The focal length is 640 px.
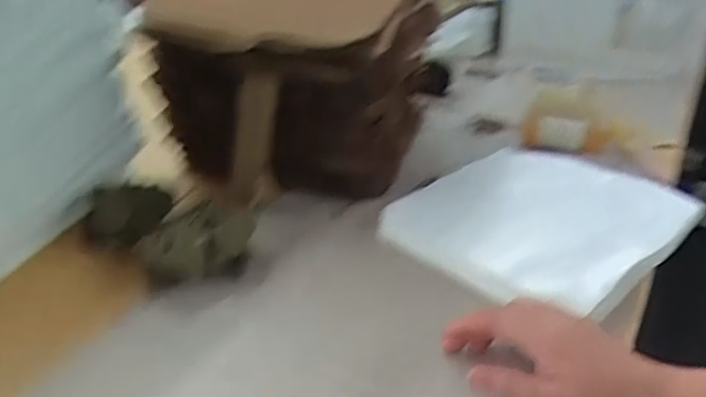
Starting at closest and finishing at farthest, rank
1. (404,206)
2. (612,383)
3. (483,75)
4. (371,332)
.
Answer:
(612,383), (371,332), (404,206), (483,75)

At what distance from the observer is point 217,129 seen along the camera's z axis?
76.5 cm

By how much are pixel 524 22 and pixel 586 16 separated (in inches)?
4.88

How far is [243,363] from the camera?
0.452 m

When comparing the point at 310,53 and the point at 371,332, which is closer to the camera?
the point at 371,332

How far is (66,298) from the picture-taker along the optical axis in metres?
0.510

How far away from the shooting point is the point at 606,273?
527 mm

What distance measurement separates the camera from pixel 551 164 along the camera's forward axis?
70.5 cm

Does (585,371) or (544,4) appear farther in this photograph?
(544,4)

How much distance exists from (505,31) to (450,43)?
11.3 centimetres

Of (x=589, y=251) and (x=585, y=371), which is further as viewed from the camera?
(x=589, y=251)

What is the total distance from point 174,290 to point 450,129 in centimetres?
45.2

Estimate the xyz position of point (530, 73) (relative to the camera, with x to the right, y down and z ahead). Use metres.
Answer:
(0.283, -0.198, 1.014)

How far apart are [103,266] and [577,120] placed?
56.5 cm

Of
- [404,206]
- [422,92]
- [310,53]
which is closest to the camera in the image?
[310,53]

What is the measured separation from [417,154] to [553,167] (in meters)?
0.168

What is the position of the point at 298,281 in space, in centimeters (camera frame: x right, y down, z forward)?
(-4.8, 7.3, 55.6)

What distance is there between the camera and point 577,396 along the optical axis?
16.17 inches

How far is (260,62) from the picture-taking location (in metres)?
0.563

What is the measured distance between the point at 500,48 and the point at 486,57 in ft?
0.102

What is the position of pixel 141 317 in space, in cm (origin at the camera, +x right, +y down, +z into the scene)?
(-16.5, 9.3, 49.5)

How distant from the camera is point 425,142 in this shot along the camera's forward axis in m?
0.800

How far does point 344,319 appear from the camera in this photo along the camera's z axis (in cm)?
50.6
